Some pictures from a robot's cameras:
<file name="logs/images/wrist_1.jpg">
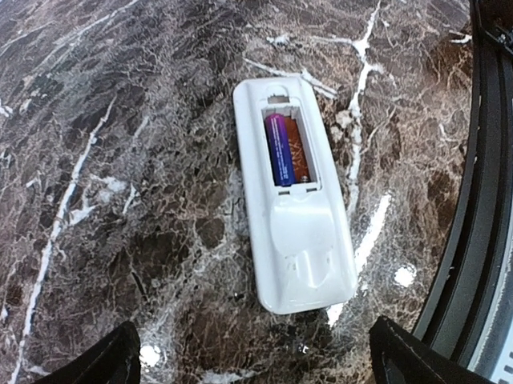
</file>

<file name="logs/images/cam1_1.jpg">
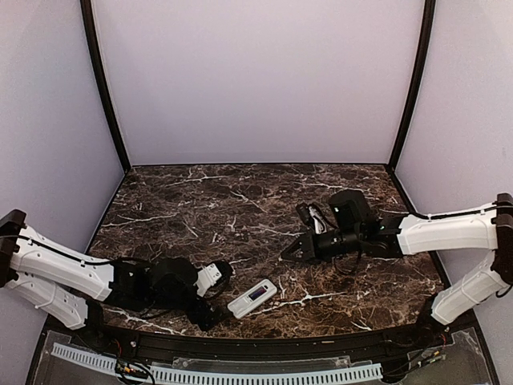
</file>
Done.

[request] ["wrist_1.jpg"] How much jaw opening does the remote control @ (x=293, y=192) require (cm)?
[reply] Approx. 5 cm
